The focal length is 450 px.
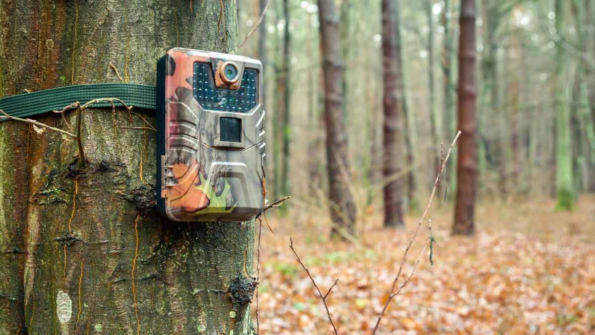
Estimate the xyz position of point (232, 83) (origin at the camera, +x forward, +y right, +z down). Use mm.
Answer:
(1132, -165, -211)

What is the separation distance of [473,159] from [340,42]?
309 inches

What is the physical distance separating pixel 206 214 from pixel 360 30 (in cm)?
1809

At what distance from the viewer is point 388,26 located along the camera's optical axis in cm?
1123

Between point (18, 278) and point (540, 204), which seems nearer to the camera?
point (18, 278)

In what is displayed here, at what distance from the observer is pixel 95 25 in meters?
1.16

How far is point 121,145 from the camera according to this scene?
3.76 ft

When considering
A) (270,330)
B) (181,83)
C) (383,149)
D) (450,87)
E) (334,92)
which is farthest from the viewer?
(450,87)

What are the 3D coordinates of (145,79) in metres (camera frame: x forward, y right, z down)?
(1.17, -0.40, -0.23)

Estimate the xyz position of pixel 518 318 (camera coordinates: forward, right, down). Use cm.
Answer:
(414, 204, 140)

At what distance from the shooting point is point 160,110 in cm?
112

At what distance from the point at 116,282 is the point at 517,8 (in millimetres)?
22937

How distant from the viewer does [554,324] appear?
4.12 metres

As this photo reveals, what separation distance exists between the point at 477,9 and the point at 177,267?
69.1 feet

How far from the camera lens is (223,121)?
112 cm

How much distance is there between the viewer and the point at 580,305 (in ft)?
14.8

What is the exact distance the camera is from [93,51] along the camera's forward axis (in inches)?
45.4

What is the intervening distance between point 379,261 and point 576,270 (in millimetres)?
2661

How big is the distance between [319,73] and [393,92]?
292 inches

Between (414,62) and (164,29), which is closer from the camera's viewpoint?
(164,29)

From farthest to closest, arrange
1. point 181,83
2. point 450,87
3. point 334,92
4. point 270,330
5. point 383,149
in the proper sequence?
1. point 450,87
2. point 383,149
3. point 334,92
4. point 270,330
5. point 181,83

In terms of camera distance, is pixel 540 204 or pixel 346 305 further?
pixel 540 204

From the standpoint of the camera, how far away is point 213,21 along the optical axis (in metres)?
1.27
